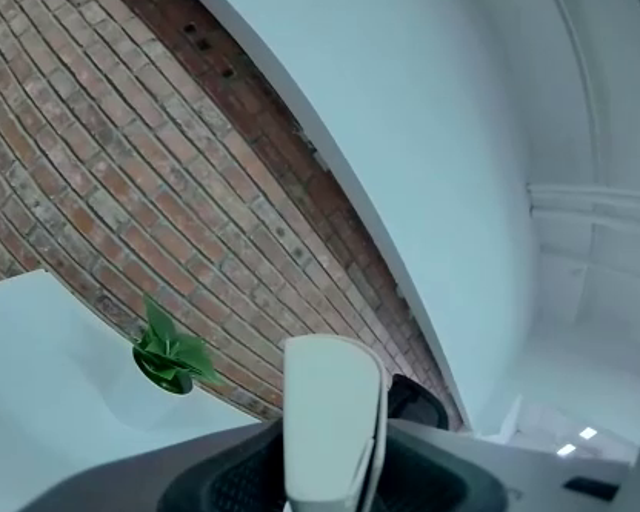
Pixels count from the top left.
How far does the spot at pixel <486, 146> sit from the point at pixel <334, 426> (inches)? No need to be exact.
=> 56
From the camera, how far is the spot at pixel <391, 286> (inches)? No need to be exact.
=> 38
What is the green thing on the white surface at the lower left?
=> A leafy potted plant
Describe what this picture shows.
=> A tilted wide-angle view of a room with a brick wall, white surfaces, a leafy green plant in a dark pot, and a pale rounded object in front of dark gripper parts.
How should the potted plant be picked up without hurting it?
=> Grip it gently by the pot rather than by the leaves.
